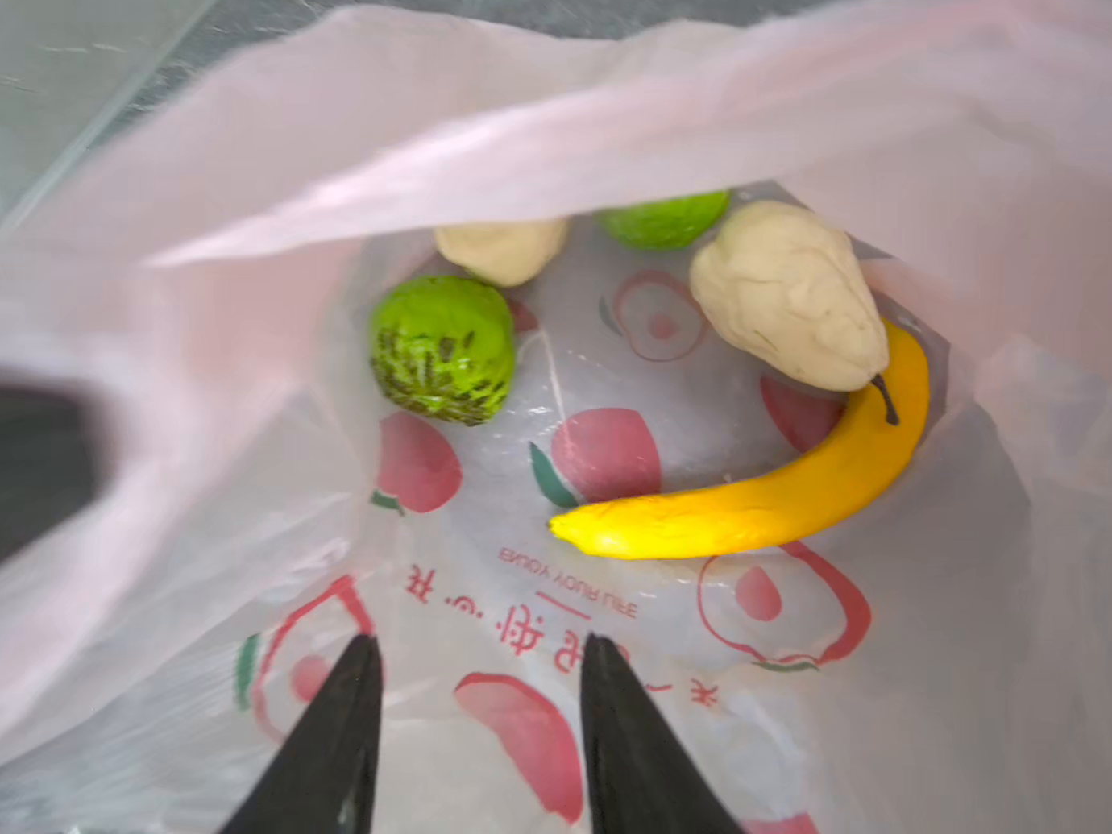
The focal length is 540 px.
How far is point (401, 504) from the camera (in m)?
0.277
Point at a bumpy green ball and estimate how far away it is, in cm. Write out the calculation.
Position in the image: (442, 325)
Edges: (443, 276), (443, 419)
Span in pixels = 419 − 276 = 143 px
Real span ≈ 6.4 cm
Depth = focal length × real span ÷ span in pixels = 540 × 6.4 ÷ 143 = 24.2 cm
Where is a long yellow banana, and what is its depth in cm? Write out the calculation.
Position in the image: (769, 509)
Edges: (631, 559), (928, 383)
Span in pixels = √((928 − 631)² + (559 − 383)²) = 345 px
Real span ≈ 15.0 cm
Depth = focal length × real span ÷ span in pixels = 540 × 15.0 ÷ 345 = 23.5 cm
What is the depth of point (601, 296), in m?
0.299
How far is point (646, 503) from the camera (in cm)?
24.9
